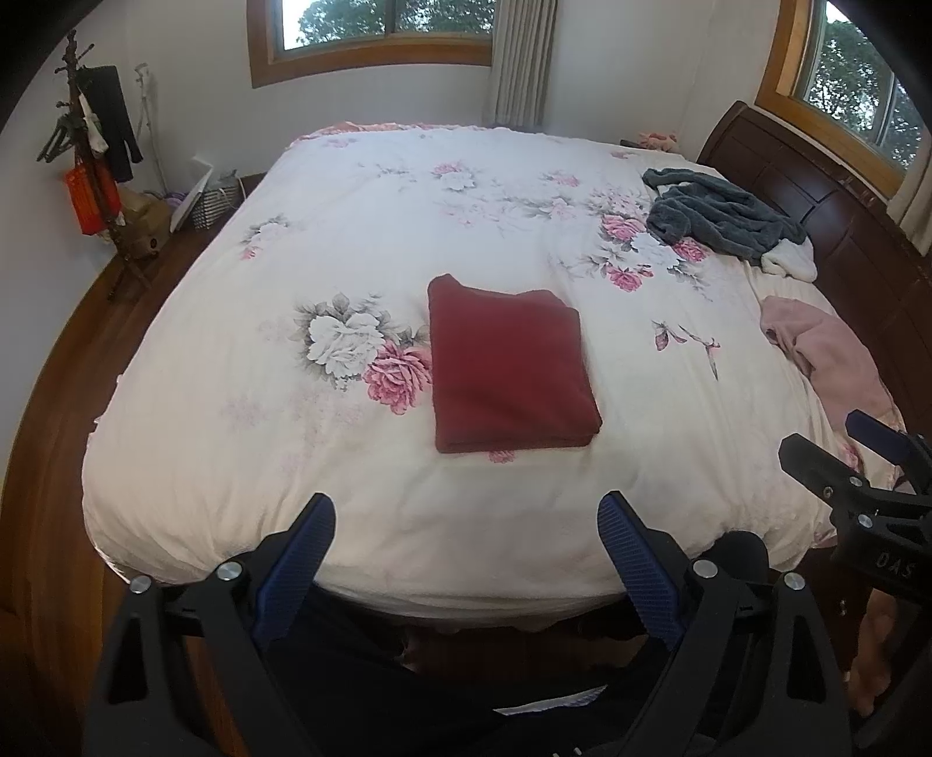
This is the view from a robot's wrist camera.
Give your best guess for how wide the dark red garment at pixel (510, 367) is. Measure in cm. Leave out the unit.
23.8
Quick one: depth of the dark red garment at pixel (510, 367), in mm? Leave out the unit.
531
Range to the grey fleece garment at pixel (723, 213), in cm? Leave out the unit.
80.9
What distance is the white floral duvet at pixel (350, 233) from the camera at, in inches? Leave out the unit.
30.1
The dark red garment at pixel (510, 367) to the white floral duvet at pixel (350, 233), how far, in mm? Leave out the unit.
540
